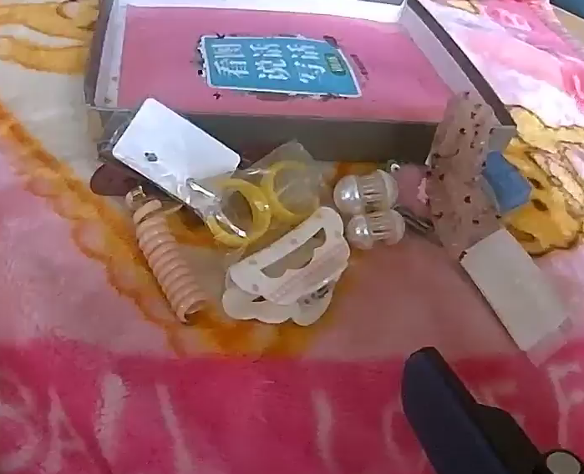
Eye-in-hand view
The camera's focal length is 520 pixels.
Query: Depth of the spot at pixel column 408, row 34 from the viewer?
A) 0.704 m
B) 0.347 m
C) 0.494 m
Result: C
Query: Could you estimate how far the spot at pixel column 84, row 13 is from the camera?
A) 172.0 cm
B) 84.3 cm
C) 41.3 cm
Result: C
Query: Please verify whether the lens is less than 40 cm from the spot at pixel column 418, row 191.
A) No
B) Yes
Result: B
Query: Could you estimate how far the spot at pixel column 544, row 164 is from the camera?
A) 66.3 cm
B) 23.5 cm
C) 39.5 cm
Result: C
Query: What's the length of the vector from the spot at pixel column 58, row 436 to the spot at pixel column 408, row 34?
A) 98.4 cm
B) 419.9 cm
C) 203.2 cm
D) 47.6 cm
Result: D
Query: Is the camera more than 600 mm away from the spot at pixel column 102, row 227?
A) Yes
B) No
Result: B
